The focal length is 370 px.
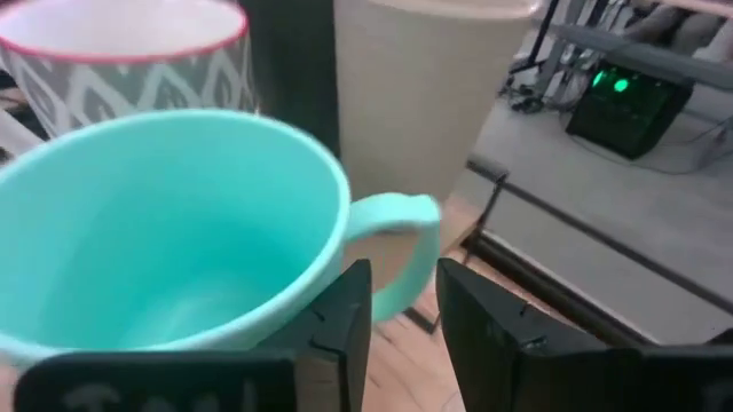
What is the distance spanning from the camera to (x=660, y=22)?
2221 millimetres

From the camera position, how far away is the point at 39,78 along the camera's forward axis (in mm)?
115

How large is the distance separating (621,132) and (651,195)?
0.45m

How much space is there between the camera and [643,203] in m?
1.95

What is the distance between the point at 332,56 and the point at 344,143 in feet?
0.18

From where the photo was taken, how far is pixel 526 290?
0.39m

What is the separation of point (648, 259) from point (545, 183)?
1.906ft

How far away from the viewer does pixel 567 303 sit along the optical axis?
0.37 meters

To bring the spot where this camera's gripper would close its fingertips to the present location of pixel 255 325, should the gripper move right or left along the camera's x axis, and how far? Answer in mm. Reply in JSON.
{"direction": "left", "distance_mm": 32}

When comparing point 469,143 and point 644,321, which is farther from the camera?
point 644,321

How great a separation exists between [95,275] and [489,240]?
37.9cm

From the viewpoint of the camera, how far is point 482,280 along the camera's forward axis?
8.8cm

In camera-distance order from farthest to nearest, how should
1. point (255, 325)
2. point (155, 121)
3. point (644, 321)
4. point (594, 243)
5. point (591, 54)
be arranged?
point (591, 54)
point (594, 243)
point (644, 321)
point (155, 121)
point (255, 325)

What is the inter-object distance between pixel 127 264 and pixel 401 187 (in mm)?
121

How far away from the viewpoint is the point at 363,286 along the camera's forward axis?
0.281 ft

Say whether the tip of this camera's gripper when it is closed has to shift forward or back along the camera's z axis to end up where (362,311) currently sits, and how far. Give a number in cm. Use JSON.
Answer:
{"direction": "back", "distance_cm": 3.1}

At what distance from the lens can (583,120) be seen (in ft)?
7.75

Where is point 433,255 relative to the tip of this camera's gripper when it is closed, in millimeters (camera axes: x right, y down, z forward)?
(10, -3, 10)

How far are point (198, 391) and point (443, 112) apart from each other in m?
0.14

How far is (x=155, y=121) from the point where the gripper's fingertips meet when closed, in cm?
8.6

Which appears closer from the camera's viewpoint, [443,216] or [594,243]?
[443,216]

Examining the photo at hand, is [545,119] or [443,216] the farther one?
[545,119]

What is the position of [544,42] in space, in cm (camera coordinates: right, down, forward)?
(140.3, -132.2, 295.5)

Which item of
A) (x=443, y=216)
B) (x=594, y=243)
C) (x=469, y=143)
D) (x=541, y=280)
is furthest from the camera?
(x=594, y=243)

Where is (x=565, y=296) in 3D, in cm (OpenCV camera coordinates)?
(19.7, 8.9, 37.2)

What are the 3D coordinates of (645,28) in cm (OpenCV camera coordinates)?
(169.9, -110.8, 226.7)

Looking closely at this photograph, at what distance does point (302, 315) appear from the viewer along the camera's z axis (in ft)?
0.23
